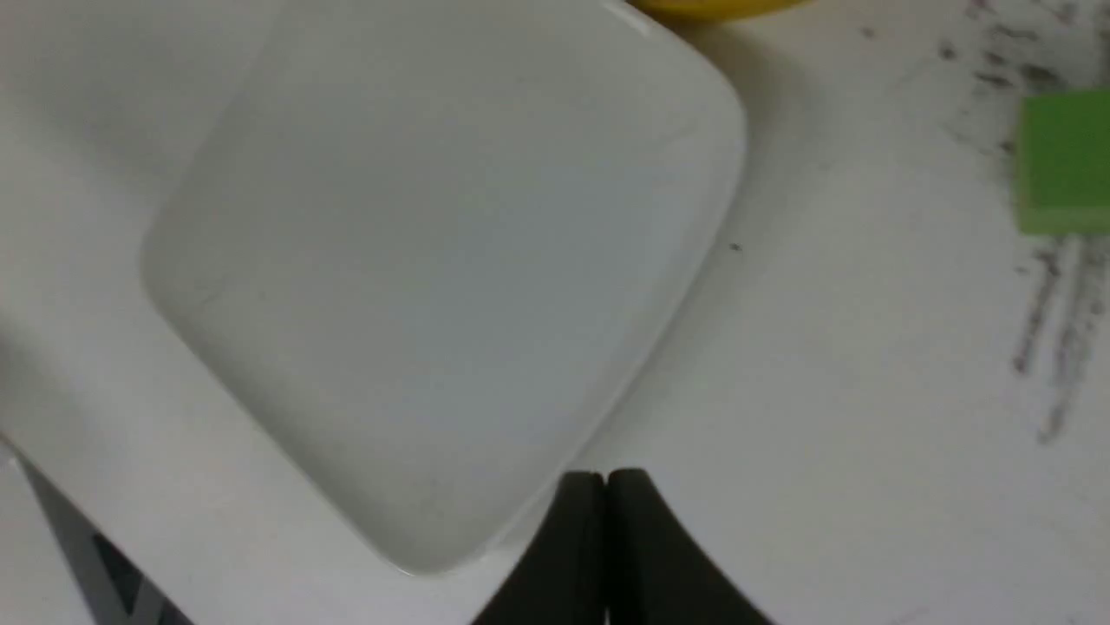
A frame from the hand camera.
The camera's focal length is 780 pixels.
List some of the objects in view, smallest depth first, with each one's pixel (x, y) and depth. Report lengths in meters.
green block: [1063, 144], 0.231 m
white plastic tray: [428, 246], 0.350 m

